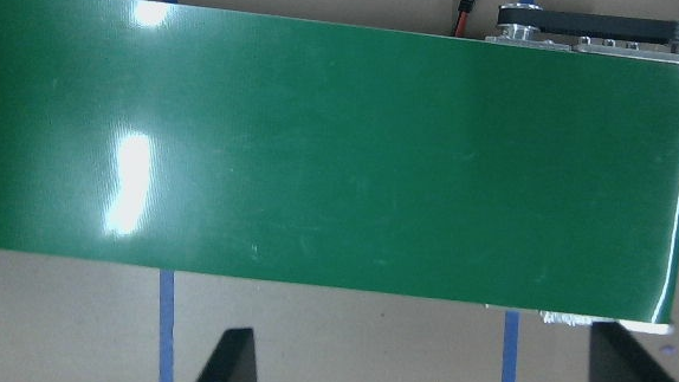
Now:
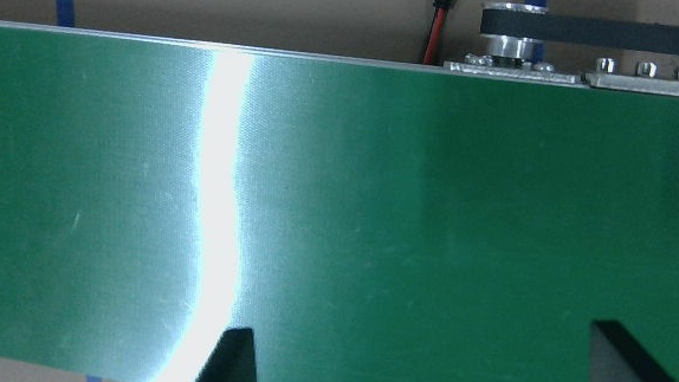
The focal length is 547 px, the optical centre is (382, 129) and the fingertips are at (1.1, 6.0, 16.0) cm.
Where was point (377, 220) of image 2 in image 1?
[434, 140]
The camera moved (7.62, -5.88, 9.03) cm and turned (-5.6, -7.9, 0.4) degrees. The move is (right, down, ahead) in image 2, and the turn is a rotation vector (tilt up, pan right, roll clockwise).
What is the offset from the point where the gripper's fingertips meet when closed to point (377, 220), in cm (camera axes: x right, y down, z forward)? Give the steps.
Same point in image 1: (434, 140)
Lens distortion: small
With the camera's turn undone = (434, 140) rotated by (5.6, 7.9, -0.4) degrees = (512, 85)
Shift in x = 512 - 377 = 135 px
Pixels from centre = 512 - 382 = 130 px
Depth = (focal length * move right - pixels from centre * move ahead) / shift = (547 * 7.62 - 130 * 9.03) / 135 = (4168.14 - 1173.9) / 135 = 2994.24 / 135 = 22.2 cm
Right of the camera = (x - centre x) * depth / focal length = (377 - 382) * 22.2 / 547 = -0.2 cm
Down from the camera = (y - centre y) * depth / focal length = (220 - 129) * 22.2 / 547 = 3.7 cm
Offset = (right, down, depth) - fingertips = (-0.2, 3.7, 22.2) - (1.1, 6.0, 16.0) = (-1.3, -2.3, 6.2) cm
Would the fingertips close on that exact spot? no
